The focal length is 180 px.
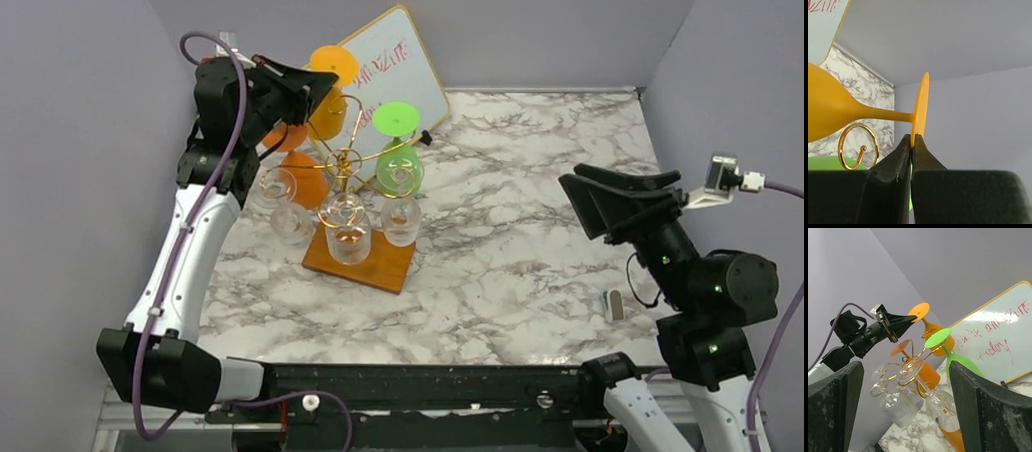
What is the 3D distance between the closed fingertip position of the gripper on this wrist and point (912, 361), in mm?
243

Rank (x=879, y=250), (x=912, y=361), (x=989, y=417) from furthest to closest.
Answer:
(x=879, y=250)
(x=912, y=361)
(x=989, y=417)

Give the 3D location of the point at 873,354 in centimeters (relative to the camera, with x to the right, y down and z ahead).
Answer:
(-22.9, 7.1, 90.3)

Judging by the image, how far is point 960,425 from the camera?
115 millimetres

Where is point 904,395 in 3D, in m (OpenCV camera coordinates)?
(-0.038, 0.136, 0.445)

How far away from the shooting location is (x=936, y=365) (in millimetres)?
1086

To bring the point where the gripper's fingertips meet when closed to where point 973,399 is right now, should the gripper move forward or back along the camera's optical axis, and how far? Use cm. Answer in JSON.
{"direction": "back", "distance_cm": 5.8}

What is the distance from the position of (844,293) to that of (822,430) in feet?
2.881

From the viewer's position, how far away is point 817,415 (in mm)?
77

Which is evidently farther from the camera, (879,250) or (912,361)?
(879,250)

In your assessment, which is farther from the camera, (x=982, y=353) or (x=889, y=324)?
(x=982, y=353)

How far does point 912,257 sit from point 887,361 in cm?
53.5

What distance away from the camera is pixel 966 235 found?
66.2 centimetres

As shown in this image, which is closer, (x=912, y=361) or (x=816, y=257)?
(x=912, y=361)

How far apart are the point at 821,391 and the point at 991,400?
7.5cm

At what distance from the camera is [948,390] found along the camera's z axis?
2.707 feet

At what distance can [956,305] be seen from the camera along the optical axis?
94.4 centimetres

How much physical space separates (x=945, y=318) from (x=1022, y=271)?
1.628 feet

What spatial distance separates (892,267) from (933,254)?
286mm

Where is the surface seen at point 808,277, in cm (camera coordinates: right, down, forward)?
(-49.4, -27.6, 78.3)

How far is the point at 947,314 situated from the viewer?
1.035 m

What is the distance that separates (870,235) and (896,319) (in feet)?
2.204

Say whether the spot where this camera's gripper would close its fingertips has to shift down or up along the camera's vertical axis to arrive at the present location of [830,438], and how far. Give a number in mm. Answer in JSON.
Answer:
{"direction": "down", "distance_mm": 29}

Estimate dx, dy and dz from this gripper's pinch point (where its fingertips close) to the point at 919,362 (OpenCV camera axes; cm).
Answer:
(1.1, 2.5, 22.6)

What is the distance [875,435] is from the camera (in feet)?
2.889

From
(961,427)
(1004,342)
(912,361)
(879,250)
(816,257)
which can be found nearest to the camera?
(961,427)

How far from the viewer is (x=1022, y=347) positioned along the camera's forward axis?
62.5 cm
